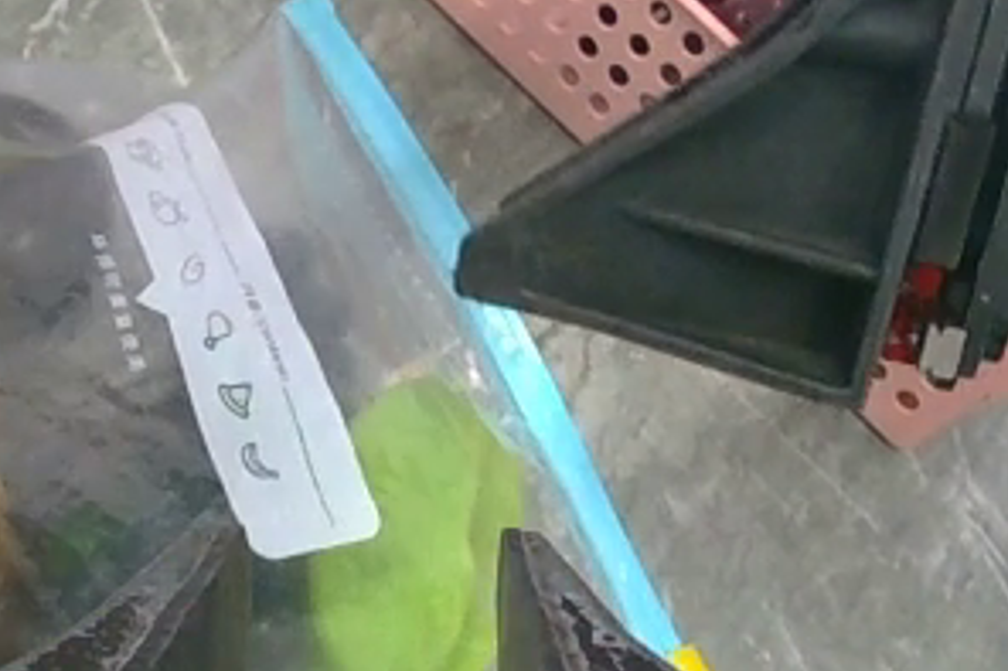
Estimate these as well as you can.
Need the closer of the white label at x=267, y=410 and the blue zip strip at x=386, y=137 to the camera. The white label.
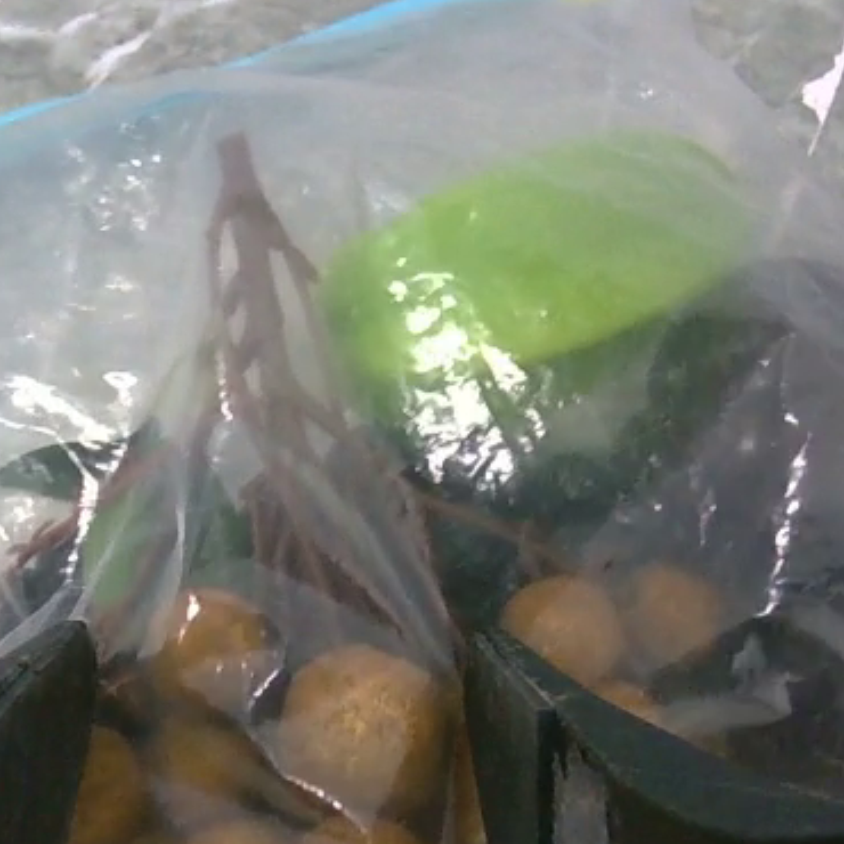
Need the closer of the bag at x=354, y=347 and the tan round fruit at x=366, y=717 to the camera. The tan round fruit.
